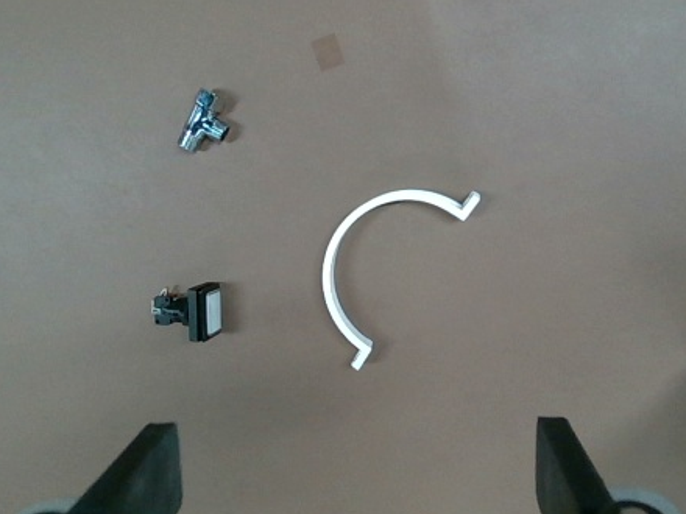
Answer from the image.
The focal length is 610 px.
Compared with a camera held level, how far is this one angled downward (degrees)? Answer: 79
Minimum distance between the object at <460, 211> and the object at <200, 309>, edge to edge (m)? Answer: 0.099
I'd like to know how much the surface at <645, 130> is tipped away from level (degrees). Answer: 0
